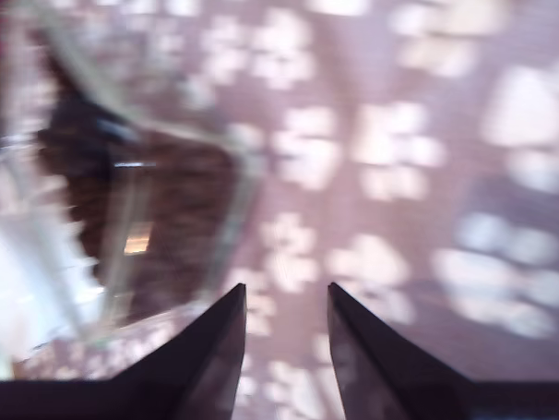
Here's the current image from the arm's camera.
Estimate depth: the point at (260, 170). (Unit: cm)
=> 18.9 centimetres
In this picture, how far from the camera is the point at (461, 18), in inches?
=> 4.6 inches
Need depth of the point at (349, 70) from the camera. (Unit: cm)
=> 14.9 centimetres
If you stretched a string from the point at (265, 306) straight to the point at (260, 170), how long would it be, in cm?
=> 6.2 centimetres
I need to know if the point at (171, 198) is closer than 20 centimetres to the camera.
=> Yes
